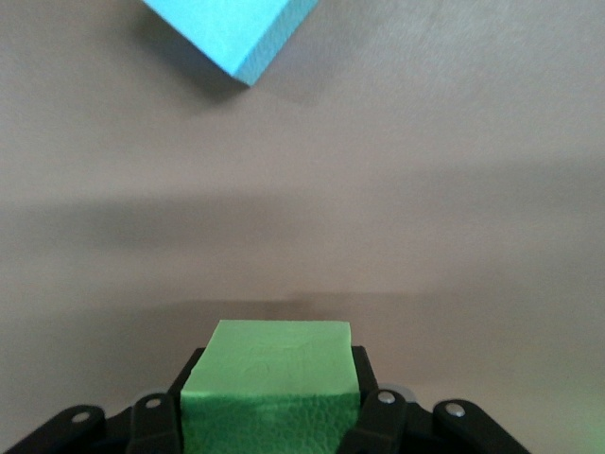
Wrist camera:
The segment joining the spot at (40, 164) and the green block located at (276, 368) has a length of 18 centimetres.
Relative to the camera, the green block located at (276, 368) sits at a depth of 13 centimetres.
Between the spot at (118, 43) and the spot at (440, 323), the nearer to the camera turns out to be the spot at (118, 43).
